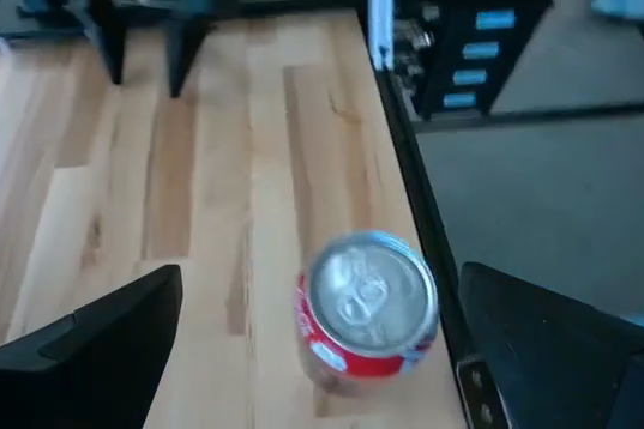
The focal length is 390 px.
Only counting the approach direction, the red canned beverage at pixel (367, 312) is forward of the fingertip plane by 7.0 cm.
The red canned beverage at pixel (367, 312) is positioned to the gripper's right.
